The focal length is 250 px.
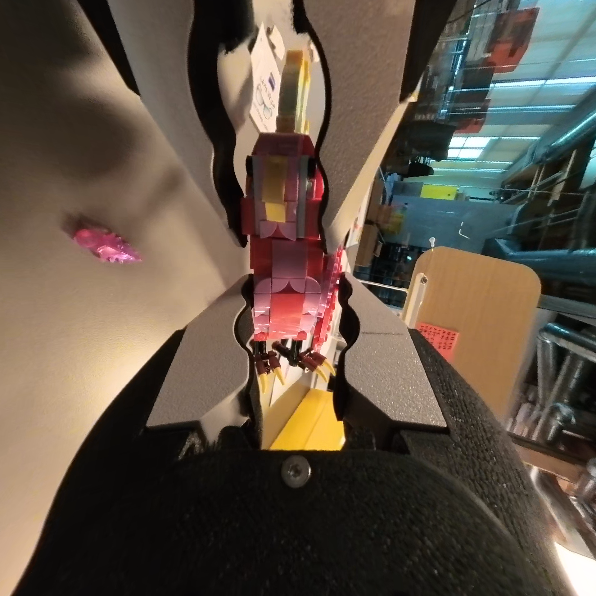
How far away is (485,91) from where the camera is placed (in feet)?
12.548

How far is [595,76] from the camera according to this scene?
11.914 feet

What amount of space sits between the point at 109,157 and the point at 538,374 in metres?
4.305

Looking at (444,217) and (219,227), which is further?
(444,217)

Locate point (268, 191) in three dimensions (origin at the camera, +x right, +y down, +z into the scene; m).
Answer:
(-0.011, -0.042, 0.098)

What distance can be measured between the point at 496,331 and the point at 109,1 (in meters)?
0.618

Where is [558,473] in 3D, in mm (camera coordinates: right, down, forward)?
(2413, 1626, 2313)

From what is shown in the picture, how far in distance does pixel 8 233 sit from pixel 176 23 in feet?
0.287

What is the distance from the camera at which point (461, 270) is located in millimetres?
486

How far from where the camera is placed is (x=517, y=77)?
3.879m

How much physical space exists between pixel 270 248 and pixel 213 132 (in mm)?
46

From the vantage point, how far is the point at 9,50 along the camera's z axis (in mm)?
78

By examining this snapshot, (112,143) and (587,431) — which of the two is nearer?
(112,143)

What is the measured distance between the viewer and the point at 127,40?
6.8 cm

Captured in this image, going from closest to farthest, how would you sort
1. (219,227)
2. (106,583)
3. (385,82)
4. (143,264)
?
(106,583), (385,82), (143,264), (219,227)

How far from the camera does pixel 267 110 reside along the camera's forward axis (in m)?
0.193

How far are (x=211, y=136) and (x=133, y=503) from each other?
9.9cm

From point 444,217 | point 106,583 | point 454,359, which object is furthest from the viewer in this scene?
point 444,217

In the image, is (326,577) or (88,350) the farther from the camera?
(88,350)

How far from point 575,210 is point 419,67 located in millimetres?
5492

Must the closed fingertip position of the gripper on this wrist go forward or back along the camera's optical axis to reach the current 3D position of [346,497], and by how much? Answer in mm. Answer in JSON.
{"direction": "back", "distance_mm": 107}

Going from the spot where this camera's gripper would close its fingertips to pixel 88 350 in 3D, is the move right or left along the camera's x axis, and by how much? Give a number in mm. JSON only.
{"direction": "left", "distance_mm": 100}

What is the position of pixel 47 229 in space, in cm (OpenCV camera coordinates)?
(-9.6, -2.6, 9.6)

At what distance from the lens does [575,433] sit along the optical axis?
2500mm

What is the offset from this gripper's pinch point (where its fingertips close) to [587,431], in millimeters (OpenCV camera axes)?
(2829, 1321, 2287)

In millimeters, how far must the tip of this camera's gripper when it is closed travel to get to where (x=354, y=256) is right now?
523

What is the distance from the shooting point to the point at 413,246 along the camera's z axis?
4981mm
